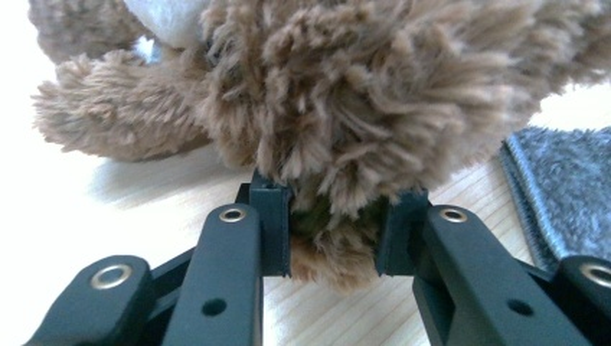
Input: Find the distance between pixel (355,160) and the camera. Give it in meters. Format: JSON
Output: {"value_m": 0.076}
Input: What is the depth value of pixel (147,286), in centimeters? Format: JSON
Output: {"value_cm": 5.9}
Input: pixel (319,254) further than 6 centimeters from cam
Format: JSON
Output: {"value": true}
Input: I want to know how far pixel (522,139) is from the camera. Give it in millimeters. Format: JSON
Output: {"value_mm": 183}
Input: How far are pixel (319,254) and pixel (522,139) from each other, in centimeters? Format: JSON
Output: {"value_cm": 15.9}
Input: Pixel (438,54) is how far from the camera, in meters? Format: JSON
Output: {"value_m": 0.062}
